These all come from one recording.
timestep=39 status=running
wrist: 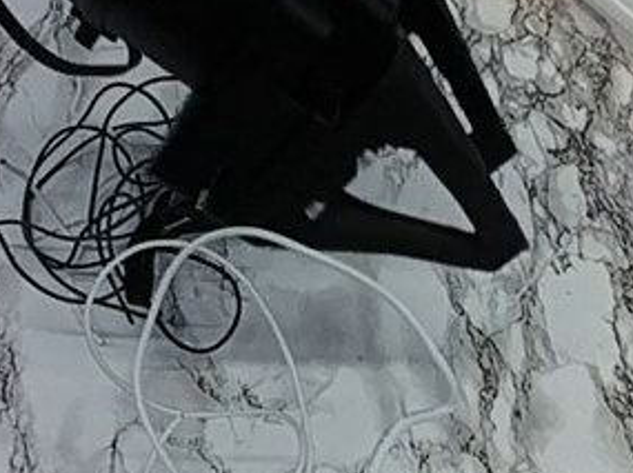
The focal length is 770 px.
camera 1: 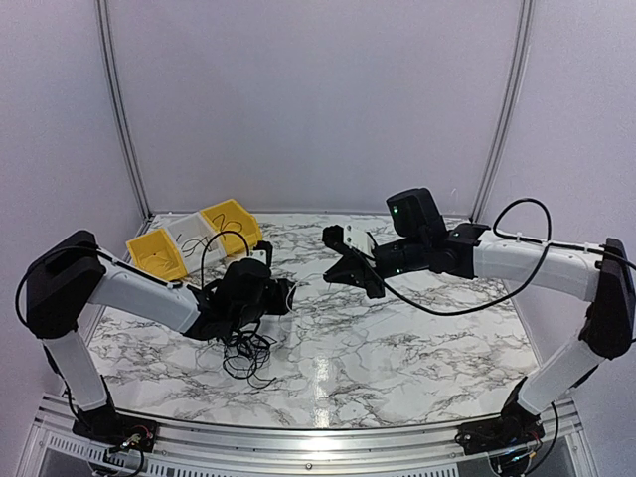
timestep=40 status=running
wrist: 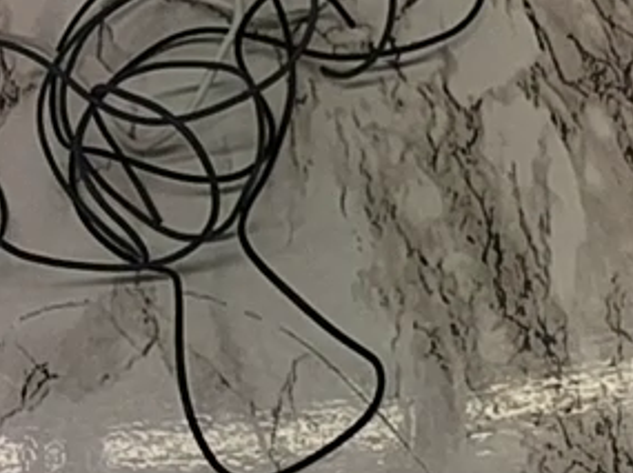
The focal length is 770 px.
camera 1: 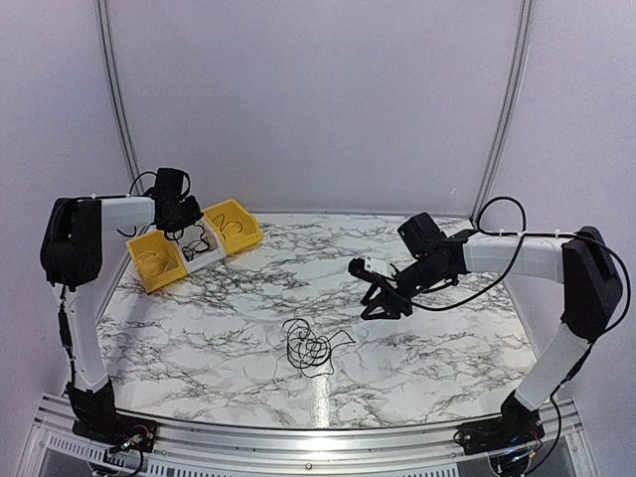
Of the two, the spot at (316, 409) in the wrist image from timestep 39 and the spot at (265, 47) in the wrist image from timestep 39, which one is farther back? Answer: the spot at (316, 409) in the wrist image from timestep 39
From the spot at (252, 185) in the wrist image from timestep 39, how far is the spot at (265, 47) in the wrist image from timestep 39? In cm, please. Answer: 3.9 cm
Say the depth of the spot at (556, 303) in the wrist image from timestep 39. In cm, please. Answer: 35.2 cm
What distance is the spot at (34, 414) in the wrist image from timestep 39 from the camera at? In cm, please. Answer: 29.3 cm
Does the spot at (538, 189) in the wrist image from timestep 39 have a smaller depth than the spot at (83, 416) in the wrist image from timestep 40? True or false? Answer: false
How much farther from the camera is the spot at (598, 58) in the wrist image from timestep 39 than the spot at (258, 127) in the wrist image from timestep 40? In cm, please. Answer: 23.2 cm
